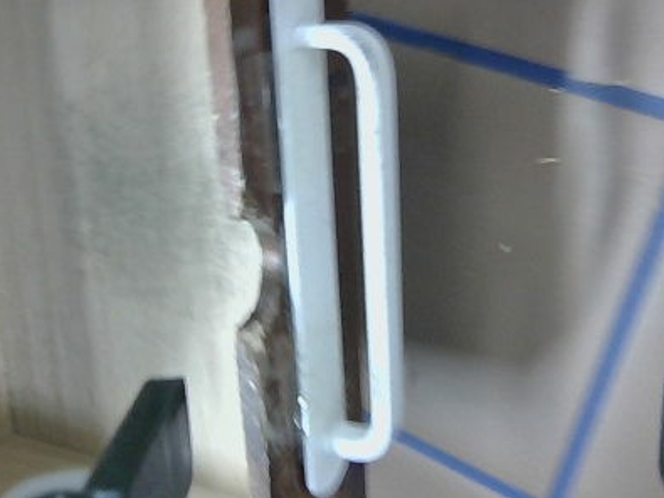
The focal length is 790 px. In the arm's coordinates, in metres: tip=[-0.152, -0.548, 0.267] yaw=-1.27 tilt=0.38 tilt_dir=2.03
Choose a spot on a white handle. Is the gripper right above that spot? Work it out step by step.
White handle: pixel (337, 441)
Going straight down, the gripper lands at: (590, 149)
Offset right in the image ≈ -0.071 m
Offset up in the image ≈ -0.090 m
Image right, in the arm's axes = (cos(yaw), sin(yaw)) = (cos(-1.27), sin(-1.27)) = (0.296, -0.955)
Image up, in the arm's axes = (-sin(yaw), cos(yaw)) = (0.955, 0.296)
Move = offset right * image right + offset up * image up = -0.071 * (0.296, -0.955) + (-0.090) * (0.955, 0.296) = (-0.107, 0.041) m
Goal = tip + move = (-0.152, -0.548) + (-0.107, 0.041) = (-0.259, -0.507) m
Distance to move = sqrt((-0.107)^2 + 0.041^2) = 0.115 m
Lined up (within 0.02 m)? 0.115 >= 0.02, so no
